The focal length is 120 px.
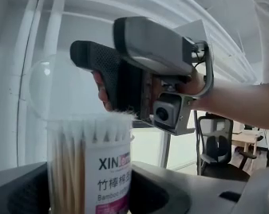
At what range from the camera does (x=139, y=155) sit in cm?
169.4

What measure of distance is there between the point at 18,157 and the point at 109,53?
855 millimetres

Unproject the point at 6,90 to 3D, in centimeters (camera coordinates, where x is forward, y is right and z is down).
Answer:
(56.3, -93.6, -12.5)

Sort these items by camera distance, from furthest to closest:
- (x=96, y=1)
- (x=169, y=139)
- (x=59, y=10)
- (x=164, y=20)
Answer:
1. (x=169, y=139)
2. (x=164, y=20)
3. (x=96, y=1)
4. (x=59, y=10)

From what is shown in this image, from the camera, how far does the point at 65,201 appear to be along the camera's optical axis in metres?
0.05

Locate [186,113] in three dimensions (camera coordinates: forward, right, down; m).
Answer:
(0.147, 0.061, 0.007)

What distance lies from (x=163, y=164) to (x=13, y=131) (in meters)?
2.03

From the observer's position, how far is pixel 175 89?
0.15 m

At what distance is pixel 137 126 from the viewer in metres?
1.65

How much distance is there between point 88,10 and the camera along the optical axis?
97.0 centimetres

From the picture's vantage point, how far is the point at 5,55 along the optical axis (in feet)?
1.77

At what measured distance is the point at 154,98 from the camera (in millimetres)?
162

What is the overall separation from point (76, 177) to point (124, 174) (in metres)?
0.03

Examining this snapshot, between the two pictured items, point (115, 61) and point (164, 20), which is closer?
point (115, 61)

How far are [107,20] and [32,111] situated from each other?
1145 millimetres

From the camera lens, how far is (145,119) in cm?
16.4

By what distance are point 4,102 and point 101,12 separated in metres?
1.28

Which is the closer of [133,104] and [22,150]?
[133,104]

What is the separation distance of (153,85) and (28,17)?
97.7 cm

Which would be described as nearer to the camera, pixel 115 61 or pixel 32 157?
pixel 115 61

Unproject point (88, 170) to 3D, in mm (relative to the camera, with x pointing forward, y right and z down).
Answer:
(53, -21, 33)

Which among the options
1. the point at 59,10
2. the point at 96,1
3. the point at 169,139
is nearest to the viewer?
the point at 59,10

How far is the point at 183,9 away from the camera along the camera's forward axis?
1.16 metres
